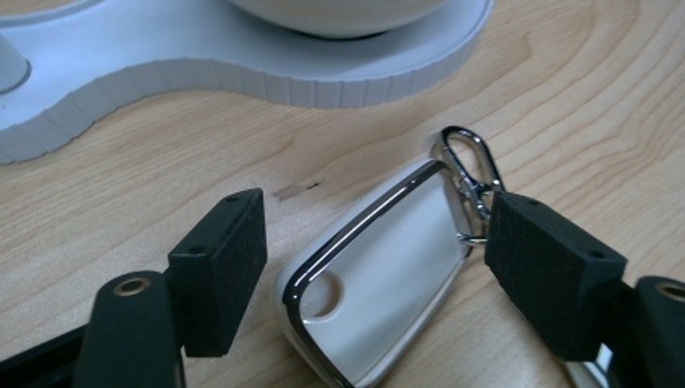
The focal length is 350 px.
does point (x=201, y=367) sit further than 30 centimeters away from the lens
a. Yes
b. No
b. No
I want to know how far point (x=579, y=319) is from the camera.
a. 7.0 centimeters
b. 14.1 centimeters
a. 7.0 centimeters
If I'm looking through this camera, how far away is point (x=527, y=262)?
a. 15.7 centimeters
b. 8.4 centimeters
b. 8.4 centimeters
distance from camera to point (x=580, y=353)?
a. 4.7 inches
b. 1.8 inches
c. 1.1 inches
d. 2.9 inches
d. 2.9 inches
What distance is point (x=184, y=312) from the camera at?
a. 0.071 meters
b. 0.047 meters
a. 0.071 meters
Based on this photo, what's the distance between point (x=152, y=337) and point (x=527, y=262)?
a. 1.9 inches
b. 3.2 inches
b. 3.2 inches
